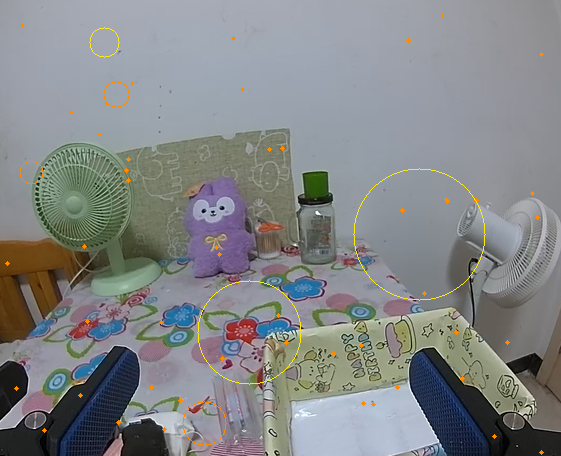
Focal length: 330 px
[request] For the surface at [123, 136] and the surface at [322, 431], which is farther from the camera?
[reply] the surface at [123, 136]
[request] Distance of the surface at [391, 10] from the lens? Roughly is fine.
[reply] around 67 cm
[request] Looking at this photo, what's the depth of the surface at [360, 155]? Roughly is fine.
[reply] around 77 cm
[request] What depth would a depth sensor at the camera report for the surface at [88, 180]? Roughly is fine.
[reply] around 52 cm
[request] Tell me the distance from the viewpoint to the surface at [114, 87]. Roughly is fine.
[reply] around 68 cm
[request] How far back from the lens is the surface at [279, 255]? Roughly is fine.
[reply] around 75 cm
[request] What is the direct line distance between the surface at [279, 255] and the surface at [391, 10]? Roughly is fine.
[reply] around 70 cm
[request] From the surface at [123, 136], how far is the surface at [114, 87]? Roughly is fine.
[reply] around 13 cm
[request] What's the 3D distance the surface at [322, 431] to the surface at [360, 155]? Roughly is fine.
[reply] around 64 cm
